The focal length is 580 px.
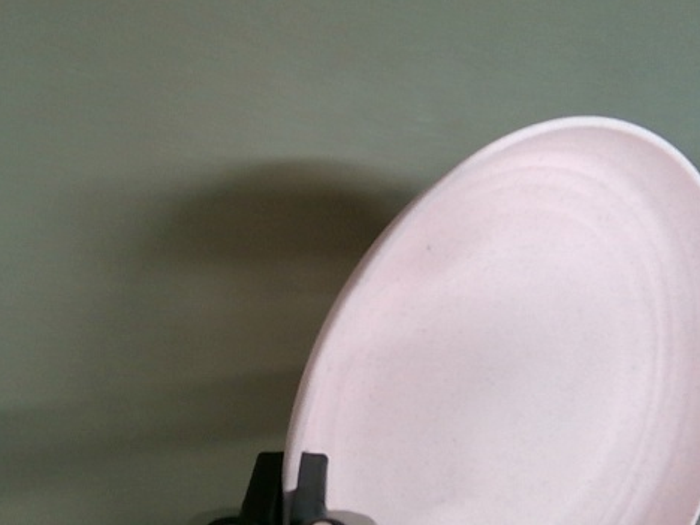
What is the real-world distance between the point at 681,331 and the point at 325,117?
0.520 feet

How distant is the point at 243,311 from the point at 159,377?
0.137 ft

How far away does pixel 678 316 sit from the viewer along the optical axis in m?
0.215

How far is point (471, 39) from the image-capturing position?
26.3cm

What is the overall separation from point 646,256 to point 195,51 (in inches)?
6.94

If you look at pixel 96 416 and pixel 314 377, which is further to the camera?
pixel 96 416

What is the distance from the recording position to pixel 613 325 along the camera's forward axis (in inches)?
8.41

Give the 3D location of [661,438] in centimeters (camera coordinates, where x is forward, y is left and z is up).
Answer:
(22.5, -12.1, -6.9)

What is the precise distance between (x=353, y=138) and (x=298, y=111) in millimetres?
26

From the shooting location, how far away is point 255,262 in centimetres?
23.3

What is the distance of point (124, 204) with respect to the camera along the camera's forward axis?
209mm

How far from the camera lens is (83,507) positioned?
216 millimetres

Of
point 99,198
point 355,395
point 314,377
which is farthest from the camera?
point 99,198

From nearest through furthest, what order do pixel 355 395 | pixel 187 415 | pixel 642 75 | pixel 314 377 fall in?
pixel 314 377 → pixel 355 395 → pixel 187 415 → pixel 642 75

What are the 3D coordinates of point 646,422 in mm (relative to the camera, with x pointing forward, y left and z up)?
(225, -115, -62)

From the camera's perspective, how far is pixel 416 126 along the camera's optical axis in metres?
0.257

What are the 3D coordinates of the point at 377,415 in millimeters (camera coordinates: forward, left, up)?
(185, -9, -49)

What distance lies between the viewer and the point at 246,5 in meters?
0.219

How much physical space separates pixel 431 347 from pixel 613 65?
7.82 inches

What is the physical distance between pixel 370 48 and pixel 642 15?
0.157m

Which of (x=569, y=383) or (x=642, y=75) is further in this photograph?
(x=642, y=75)

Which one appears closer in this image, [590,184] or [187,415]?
[590,184]

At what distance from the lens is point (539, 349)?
0.207m
